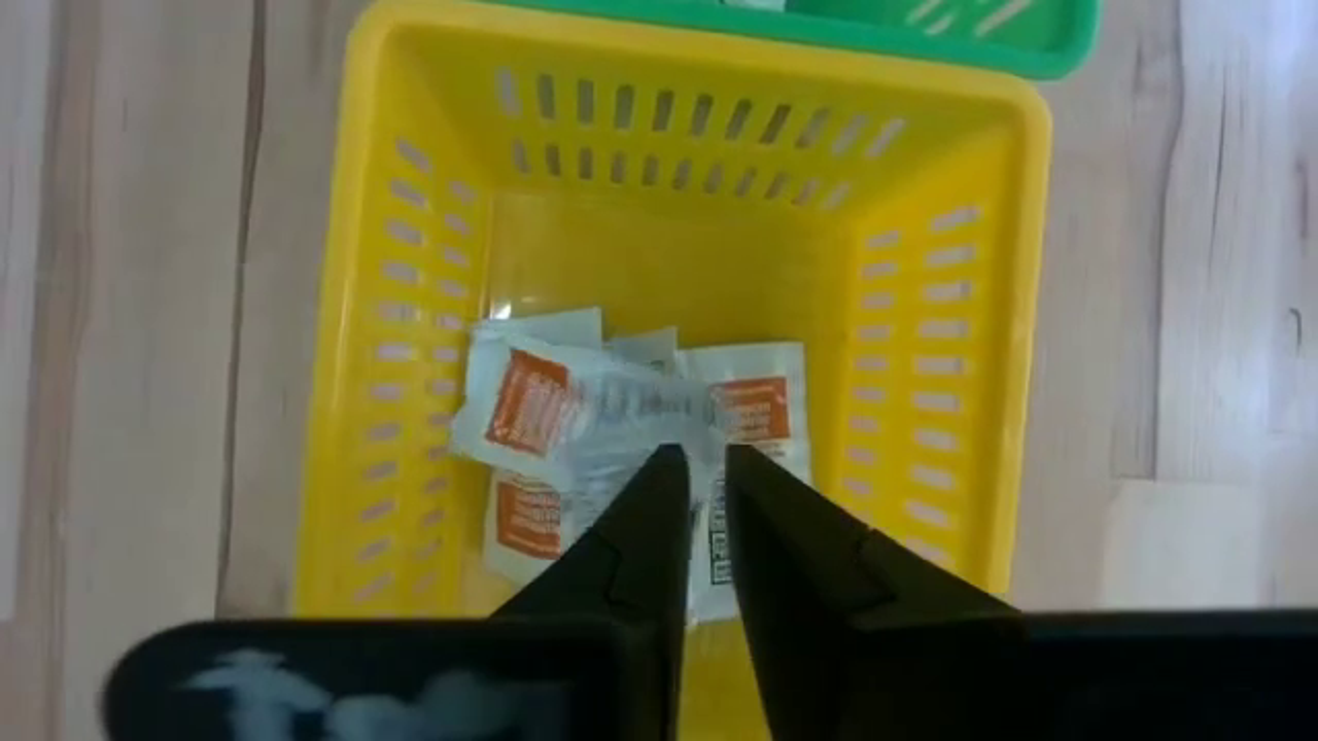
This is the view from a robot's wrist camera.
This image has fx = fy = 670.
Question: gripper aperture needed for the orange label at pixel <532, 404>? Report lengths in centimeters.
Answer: About 1.5 cm, judging by the image.

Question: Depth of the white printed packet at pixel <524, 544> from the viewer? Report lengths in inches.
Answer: About 5.8 in.

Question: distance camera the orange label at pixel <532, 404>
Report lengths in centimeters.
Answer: About 14.3 cm.

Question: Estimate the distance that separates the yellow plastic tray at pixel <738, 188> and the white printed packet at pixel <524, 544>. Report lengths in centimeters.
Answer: Estimated: 9.1 cm.

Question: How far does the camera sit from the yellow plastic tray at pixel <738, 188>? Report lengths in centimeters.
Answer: It's roughly 14.8 cm from the lens.

